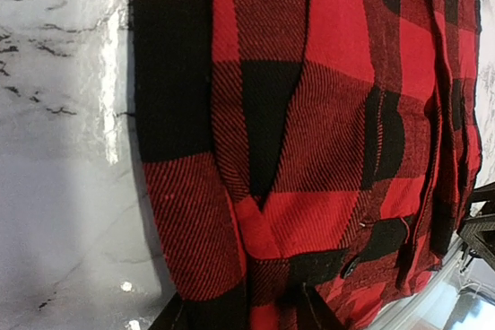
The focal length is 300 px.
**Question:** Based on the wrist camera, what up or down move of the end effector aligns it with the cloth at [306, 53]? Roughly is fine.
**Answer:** Up 77 mm.

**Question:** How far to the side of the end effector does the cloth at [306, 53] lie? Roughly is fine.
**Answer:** Right 16 mm.

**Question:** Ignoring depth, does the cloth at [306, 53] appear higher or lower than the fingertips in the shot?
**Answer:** Higher.

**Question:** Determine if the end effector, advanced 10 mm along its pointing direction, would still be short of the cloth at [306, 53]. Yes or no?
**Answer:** Yes.

